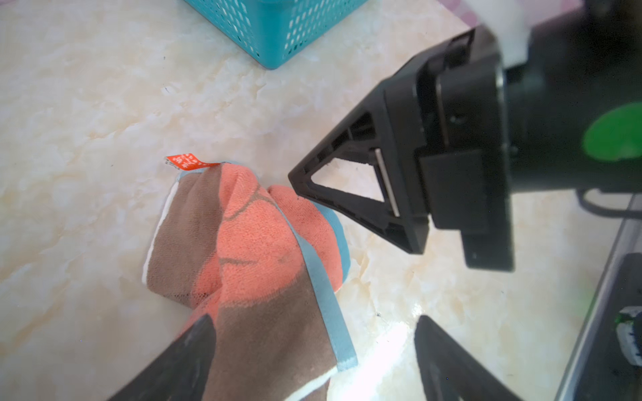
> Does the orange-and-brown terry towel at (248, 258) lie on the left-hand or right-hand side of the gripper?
In this image, the orange-and-brown terry towel at (248, 258) sits on the gripper's left.
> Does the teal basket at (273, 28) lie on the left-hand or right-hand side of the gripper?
In this image, the teal basket at (273, 28) sits on the gripper's left.
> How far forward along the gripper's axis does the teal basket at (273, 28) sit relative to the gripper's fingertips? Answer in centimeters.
The approach depth from the fingertips to the teal basket at (273, 28) is about 21.7 cm.
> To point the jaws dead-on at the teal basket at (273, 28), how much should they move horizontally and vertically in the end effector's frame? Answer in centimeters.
To line the gripper up with the teal basket at (273, 28) in its own frame, it should move 3.8 cm to the left and 13.1 cm up.
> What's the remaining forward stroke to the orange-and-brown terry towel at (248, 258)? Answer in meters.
Projected onto the approach axis, the distance from the fingertips to the orange-and-brown terry towel at (248, 258) comes to 0.050 m.
